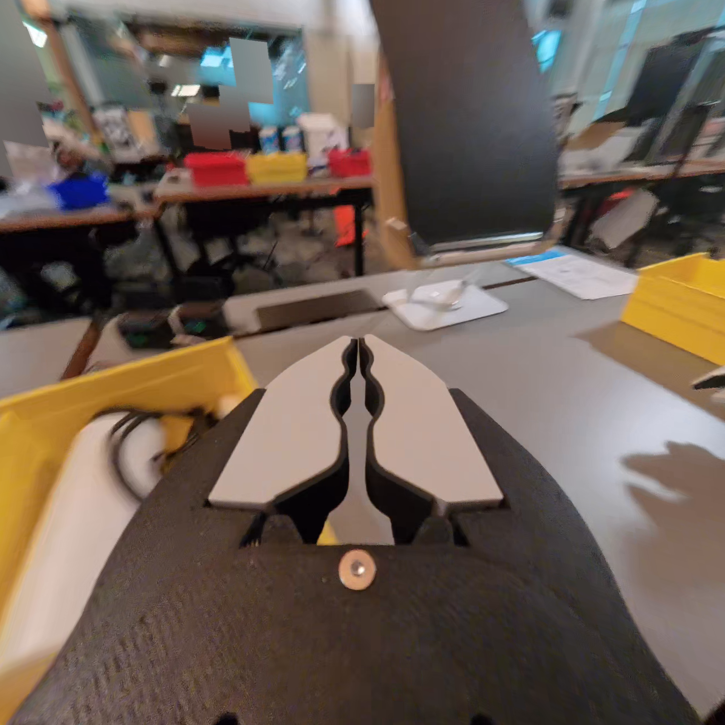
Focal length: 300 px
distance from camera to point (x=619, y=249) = 3.03 m
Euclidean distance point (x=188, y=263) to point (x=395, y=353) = 3.23 m
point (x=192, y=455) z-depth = 0.07 m
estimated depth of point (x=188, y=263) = 2.77 m
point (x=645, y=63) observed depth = 4.38 m
